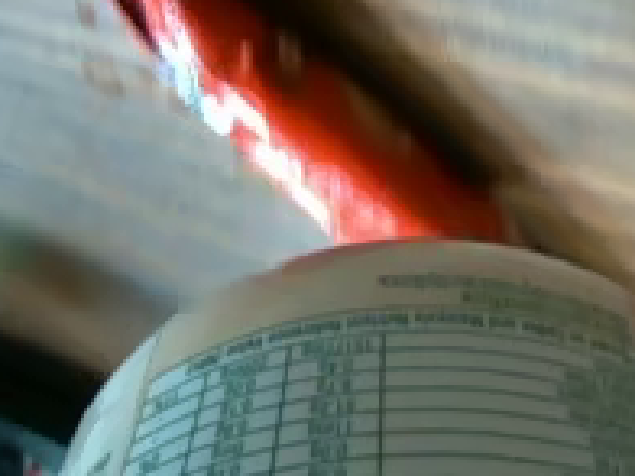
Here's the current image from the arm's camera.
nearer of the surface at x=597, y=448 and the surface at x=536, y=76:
The surface at x=597, y=448.
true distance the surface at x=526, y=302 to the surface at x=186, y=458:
28 millimeters.
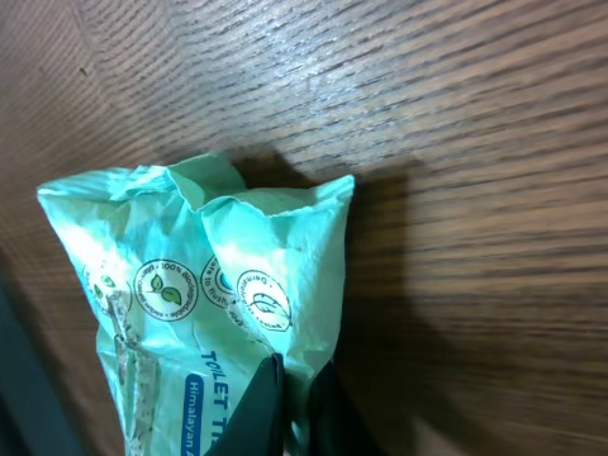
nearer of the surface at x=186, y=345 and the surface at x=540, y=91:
The surface at x=540, y=91.
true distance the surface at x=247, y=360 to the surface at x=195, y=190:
42 millimeters.
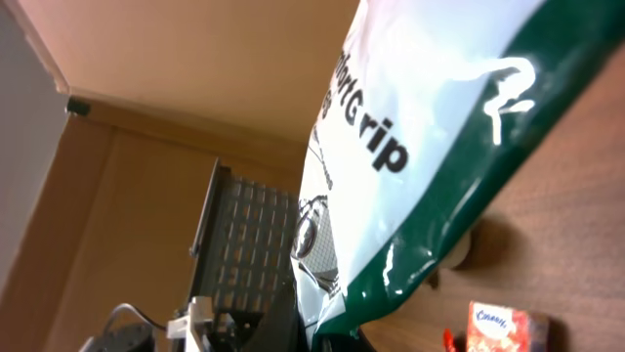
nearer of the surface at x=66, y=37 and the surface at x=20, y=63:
The surface at x=66, y=37.
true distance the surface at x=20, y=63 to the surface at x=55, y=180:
475 millimeters.
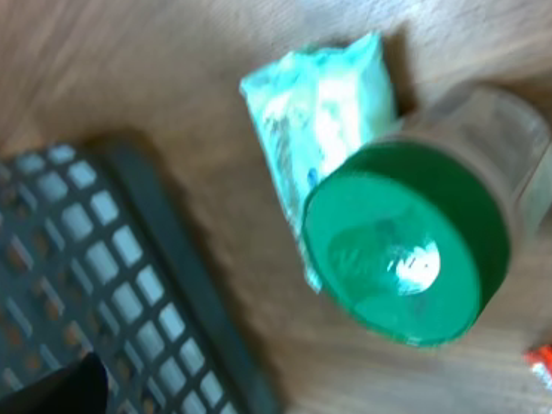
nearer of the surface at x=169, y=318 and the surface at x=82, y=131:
The surface at x=169, y=318.
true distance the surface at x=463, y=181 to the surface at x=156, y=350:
313 millimeters.
